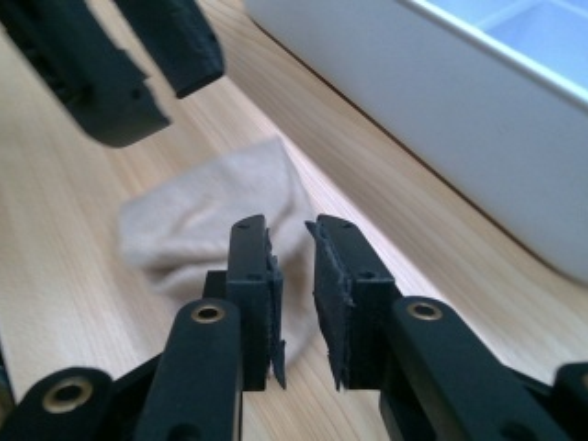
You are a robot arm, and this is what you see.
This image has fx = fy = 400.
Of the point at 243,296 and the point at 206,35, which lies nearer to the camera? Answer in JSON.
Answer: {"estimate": "point at 243,296"}
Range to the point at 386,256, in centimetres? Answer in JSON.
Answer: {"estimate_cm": 19.1}
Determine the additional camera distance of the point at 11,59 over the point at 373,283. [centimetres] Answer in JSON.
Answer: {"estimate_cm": 20.8}
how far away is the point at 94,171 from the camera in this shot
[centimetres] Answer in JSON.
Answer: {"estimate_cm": 21.8}
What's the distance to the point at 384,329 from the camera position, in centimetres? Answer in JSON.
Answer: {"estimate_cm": 6.7}
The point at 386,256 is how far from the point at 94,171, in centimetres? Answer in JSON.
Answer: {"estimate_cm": 16.5}
